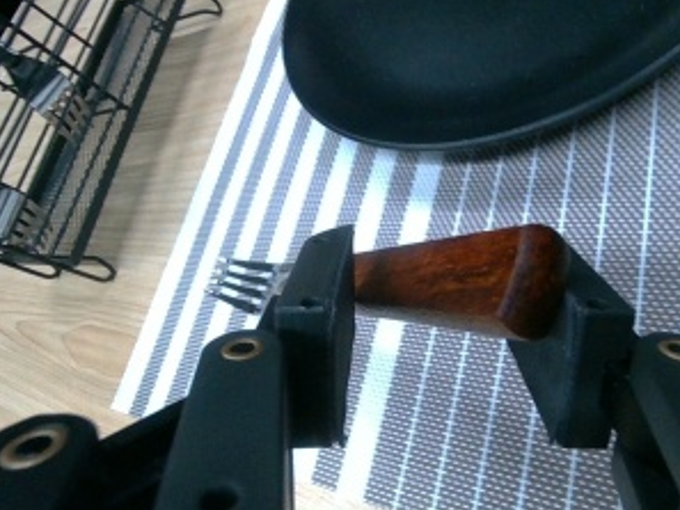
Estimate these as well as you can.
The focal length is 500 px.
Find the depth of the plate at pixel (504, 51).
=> Roughly 19.1 cm from the viewpoint.
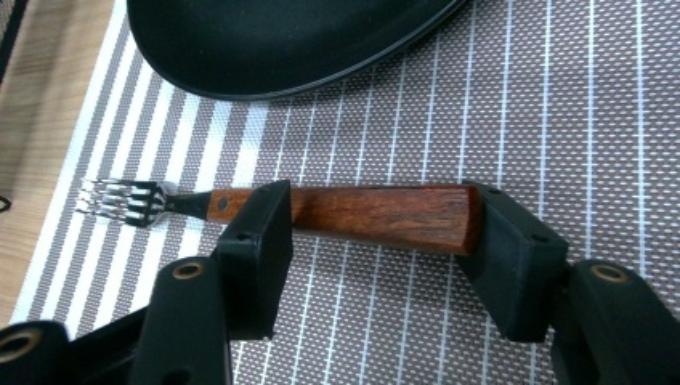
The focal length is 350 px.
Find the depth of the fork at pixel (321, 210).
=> Roughly 10.2 cm from the viewpoint.
